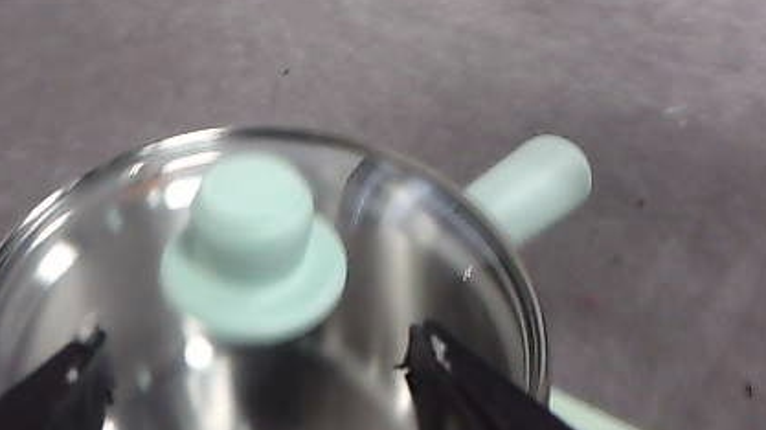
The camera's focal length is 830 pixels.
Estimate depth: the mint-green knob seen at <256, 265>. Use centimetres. It's 20.8 centimetres away.
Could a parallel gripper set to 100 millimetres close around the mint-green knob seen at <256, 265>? Yes.
